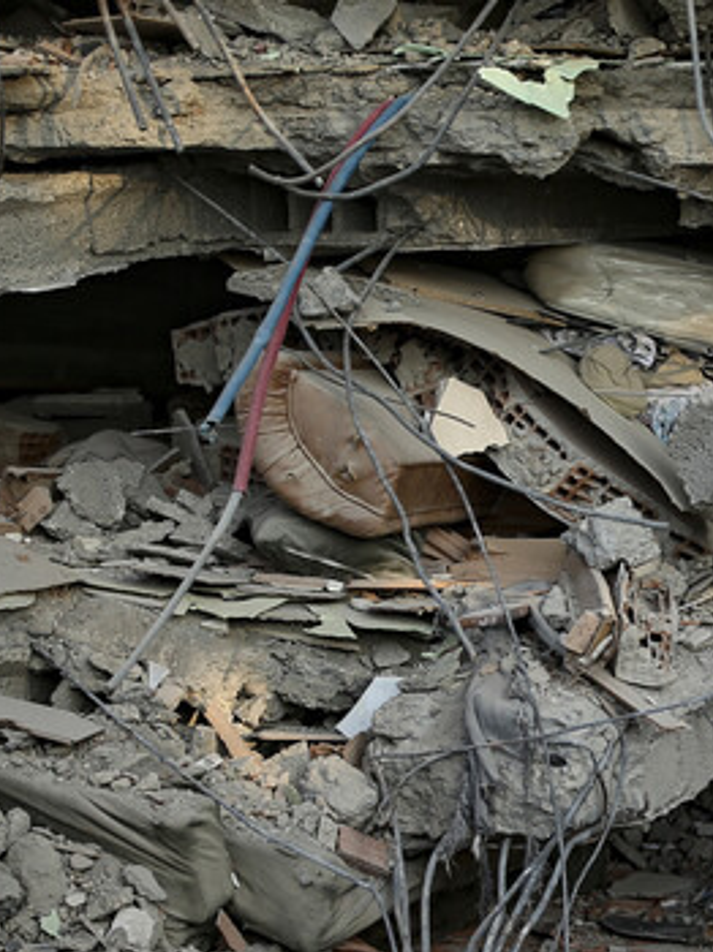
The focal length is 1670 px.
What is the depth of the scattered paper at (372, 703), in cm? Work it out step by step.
Endpoints: (395, 676), (342, 737)
Physical span ≈ 30.2 cm
Apparent span = √((395 - 342)² + (737 - 676)²) = 81 px
Depth = focal length × physical span / apparent span = 1670 × 30.2 / 81 = 622.6 cm
